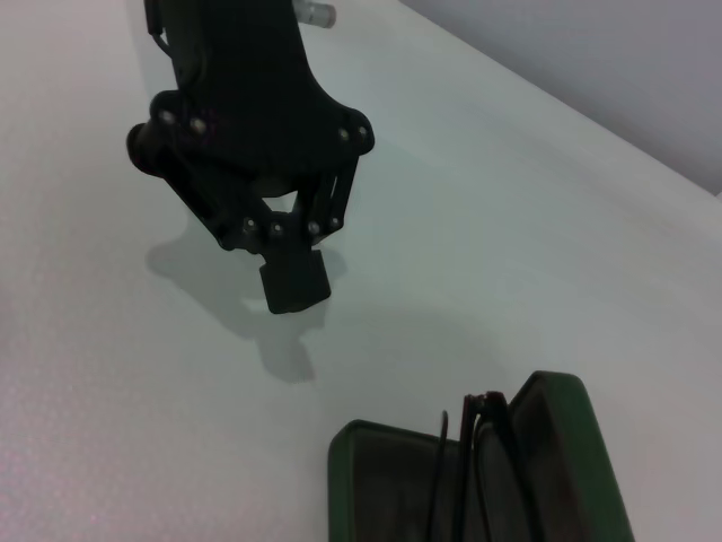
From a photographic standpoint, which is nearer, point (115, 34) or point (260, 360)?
point (260, 360)

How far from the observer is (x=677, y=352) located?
52.6 centimetres

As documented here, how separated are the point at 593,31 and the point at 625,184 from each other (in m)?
0.146

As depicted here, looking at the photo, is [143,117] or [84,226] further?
[143,117]

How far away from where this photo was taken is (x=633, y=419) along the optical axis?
0.448 metres

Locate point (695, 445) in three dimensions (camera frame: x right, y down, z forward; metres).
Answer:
(0.221, 0.117, 0.466)

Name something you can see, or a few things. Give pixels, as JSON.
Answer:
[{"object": "case", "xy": [563, 451]}]

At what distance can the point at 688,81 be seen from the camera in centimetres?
63.8

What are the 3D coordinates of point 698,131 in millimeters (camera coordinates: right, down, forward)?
(323, -138, 675)

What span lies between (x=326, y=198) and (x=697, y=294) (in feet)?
1.511

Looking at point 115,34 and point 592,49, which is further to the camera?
point 592,49

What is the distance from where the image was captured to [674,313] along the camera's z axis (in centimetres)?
56.0

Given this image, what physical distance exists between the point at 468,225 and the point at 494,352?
0.347 feet

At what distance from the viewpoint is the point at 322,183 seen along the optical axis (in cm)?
25.3

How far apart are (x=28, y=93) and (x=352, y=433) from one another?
0.234 metres

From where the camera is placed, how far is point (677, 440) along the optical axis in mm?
459

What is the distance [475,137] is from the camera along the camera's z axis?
563mm

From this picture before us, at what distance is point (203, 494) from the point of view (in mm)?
272
